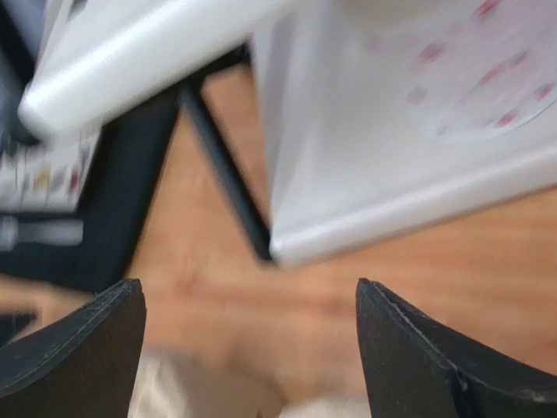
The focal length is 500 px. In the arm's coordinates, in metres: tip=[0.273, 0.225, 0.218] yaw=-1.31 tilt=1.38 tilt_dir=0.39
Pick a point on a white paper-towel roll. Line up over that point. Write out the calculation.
White paper-towel roll: at (464, 21)
Going straight down, the gripper lands at: (439, 389)
Error right in the picture: about 0.071 m
Error up in the picture: about 0.142 m
Picture right, in the arm's axes = (cos(yaw), sin(yaw)) = (cos(-1.31), sin(-1.31)) = (0.258, -0.966)
Picture up, in the arm's axes = (-sin(yaw), cos(yaw)) = (0.966, 0.258)
Move = error right * picture right + error up * picture up = 0.071 * (0.258, -0.966) + 0.142 * (0.966, 0.258) = (0.155, -0.032) m
Goal = tip + move = (0.273, 0.225) + (0.155, -0.032) = (0.428, 0.193) m
Length of the move = sqrt(0.155^2 + (-0.032)^2) = 0.158 m
Lined up already (within 0.02 m)? 0.158 >= 0.02, so no
